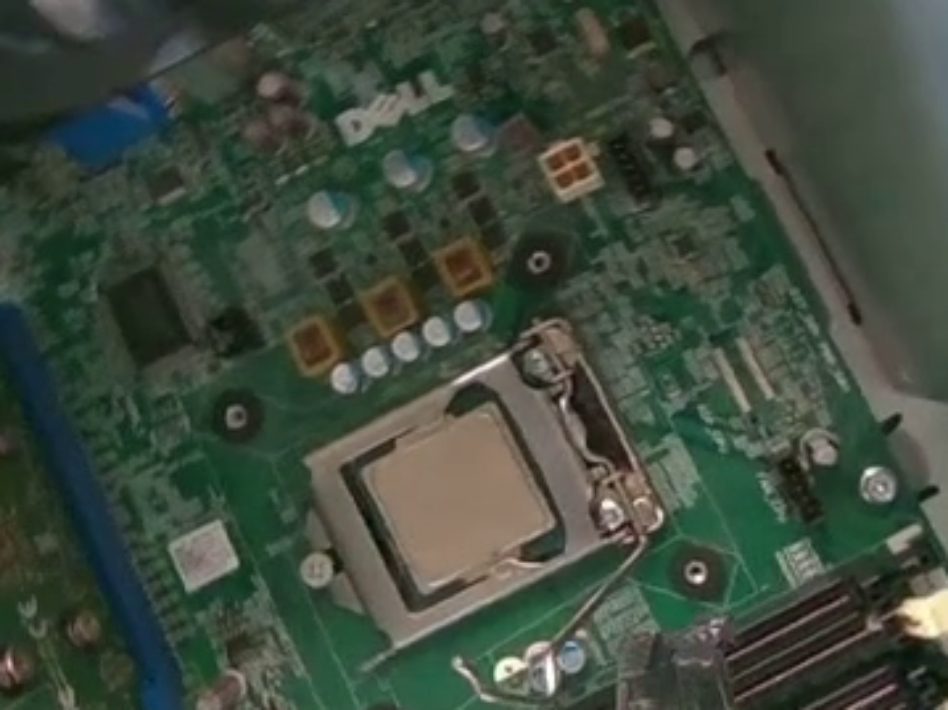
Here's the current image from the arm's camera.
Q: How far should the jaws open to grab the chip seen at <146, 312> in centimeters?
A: 1.5cm
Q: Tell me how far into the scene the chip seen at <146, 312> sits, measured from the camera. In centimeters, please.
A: 23.2cm
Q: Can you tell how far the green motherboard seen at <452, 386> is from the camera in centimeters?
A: 22.7cm
